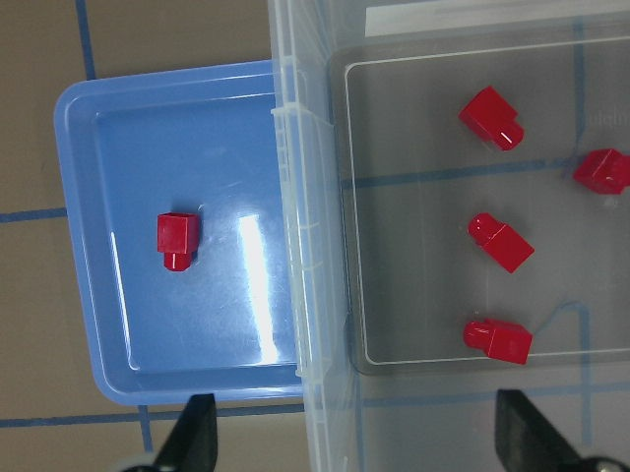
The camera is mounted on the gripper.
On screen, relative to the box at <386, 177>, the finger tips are lower.
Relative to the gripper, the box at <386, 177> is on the right.
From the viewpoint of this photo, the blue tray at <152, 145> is 47.4 cm away.
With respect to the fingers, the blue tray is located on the left.
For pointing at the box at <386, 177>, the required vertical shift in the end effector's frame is up.
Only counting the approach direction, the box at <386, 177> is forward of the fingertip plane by 30.7 cm.
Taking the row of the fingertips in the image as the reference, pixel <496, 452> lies below it.
